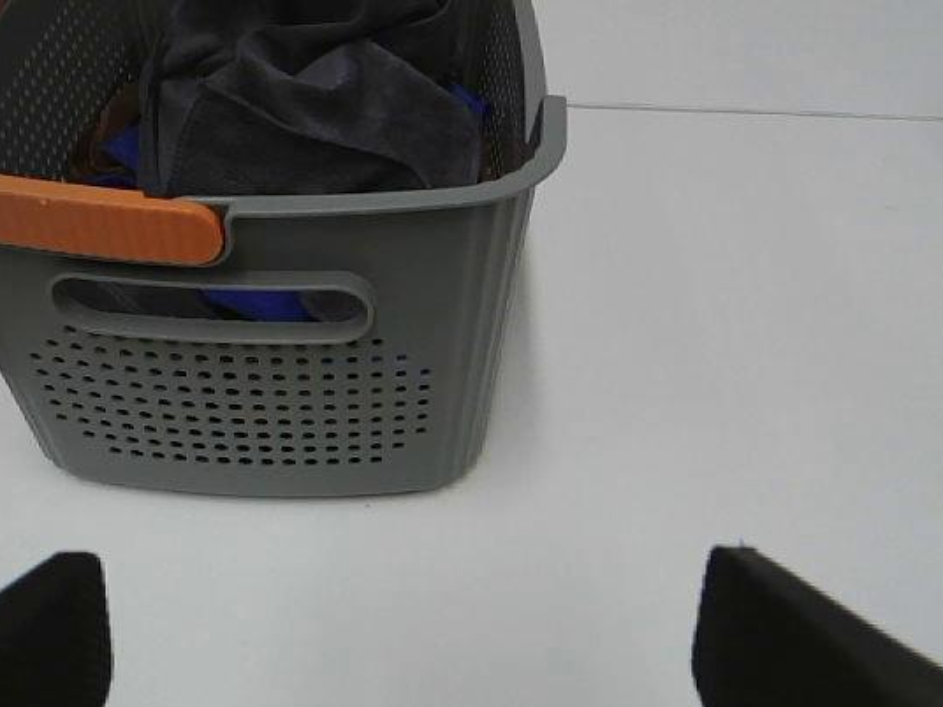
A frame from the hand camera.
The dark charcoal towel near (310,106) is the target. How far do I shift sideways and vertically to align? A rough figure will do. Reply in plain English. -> To center the dark charcoal towel near (310,106) on the tool axis, the gripper moves 48 mm to the left and 44 mm up.
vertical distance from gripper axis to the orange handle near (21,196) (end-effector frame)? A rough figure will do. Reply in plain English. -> In the tool frame, the up-or-down offset from the tool line to the orange handle near (21,196) is 28 mm up.
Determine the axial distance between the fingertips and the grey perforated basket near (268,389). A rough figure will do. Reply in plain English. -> The forward distance from the fingertips along the gripper's pointing direction to the grey perforated basket near (268,389) is 239 mm.
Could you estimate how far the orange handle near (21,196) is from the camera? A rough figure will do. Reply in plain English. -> The distance from the camera to the orange handle near (21,196) comes out to 285 mm.
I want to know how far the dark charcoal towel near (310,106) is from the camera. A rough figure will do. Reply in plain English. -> The z-distance from the camera to the dark charcoal towel near (310,106) is 506 mm.
